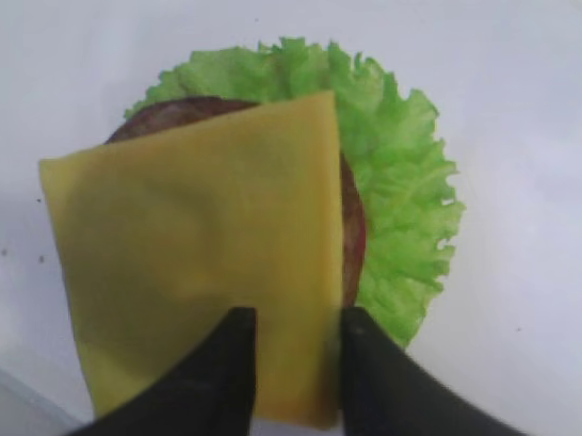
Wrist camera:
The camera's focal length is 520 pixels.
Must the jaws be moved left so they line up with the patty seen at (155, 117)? Yes
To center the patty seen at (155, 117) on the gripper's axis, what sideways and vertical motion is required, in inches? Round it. Left 2 inches and up 2 inches
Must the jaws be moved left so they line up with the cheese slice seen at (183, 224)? Yes
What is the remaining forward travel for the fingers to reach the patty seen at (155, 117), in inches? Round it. 2 inches
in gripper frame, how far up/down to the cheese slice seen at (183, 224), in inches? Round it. Up 1 inch
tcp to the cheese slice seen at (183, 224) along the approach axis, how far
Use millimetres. 16 millimetres
